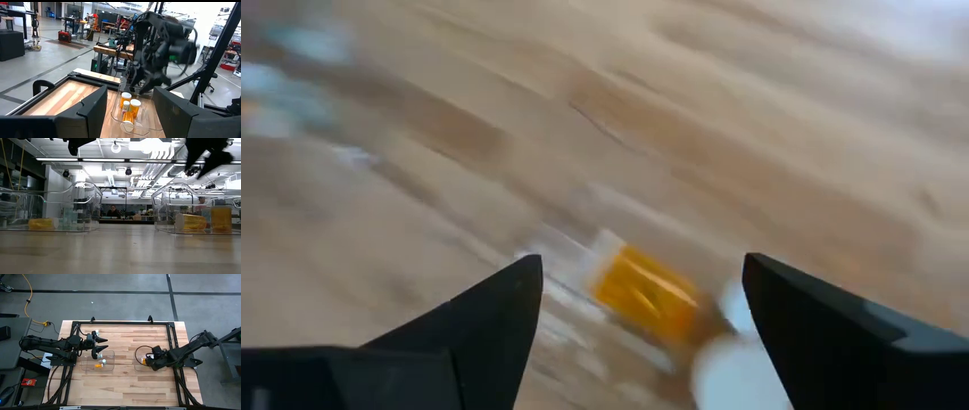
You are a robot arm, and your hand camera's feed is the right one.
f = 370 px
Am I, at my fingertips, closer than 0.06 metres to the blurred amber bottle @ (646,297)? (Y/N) N
